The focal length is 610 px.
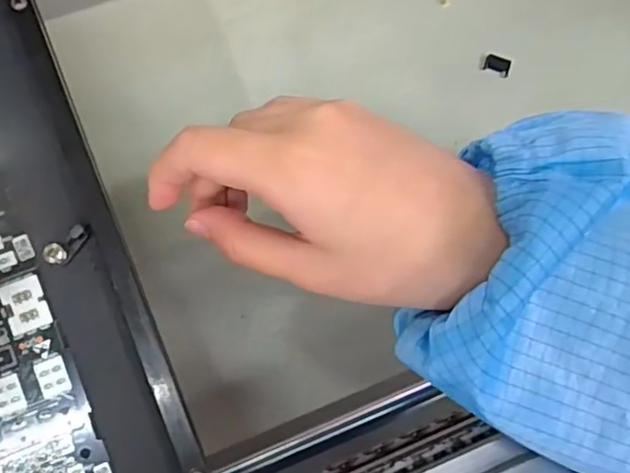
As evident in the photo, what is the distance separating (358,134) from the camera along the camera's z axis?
0.195 metres

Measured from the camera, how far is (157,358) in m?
0.256

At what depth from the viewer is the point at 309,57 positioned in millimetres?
386

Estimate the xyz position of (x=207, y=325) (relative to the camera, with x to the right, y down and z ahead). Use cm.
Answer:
(-6.3, 5.3, 35.6)

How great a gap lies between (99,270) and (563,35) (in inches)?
12.93

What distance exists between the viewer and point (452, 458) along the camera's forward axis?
0.876 ft

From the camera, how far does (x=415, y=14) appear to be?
0.401 m

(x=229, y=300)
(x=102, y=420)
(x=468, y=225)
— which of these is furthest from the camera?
(x=229, y=300)

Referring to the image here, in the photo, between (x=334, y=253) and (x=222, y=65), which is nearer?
(x=334, y=253)

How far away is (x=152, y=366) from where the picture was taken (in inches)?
9.97

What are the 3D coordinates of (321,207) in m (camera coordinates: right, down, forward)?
(0.002, -0.009, 0.188)

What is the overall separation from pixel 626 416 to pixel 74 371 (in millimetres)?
204

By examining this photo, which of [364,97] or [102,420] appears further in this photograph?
[364,97]

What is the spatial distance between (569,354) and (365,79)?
23.3 centimetres

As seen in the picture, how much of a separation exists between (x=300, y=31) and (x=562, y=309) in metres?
0.259

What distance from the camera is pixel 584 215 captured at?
18.1cm

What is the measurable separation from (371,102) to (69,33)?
0.188 m

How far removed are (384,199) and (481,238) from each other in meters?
0.035

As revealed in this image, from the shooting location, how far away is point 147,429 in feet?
0.812

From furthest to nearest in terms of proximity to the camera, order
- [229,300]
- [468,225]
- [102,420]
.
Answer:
[229,300] > [102,420] > [468,225]

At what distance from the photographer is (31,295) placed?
0.246 metres

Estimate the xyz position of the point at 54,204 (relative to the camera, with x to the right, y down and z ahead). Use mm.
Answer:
(-108, -13, 248)
